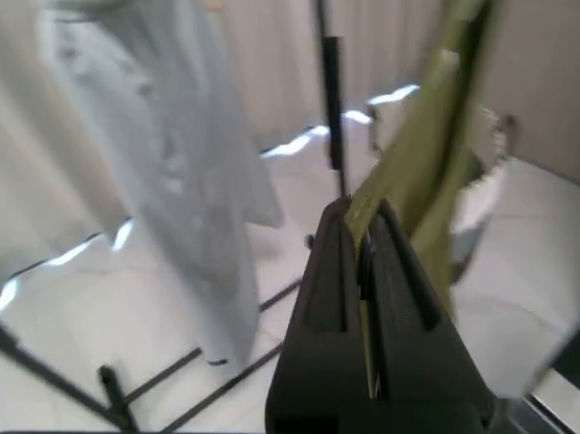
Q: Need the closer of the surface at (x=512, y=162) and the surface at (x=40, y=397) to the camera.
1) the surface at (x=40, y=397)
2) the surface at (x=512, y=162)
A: 1
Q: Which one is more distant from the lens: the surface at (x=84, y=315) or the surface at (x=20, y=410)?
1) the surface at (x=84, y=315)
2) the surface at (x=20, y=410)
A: 1
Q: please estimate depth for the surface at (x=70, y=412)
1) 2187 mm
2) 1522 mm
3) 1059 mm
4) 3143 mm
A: 3
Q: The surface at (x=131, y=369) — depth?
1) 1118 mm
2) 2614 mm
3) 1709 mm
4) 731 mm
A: 1
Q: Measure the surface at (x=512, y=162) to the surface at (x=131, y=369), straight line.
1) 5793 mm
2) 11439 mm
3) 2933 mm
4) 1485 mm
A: 4
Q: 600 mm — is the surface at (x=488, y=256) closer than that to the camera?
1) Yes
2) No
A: 2
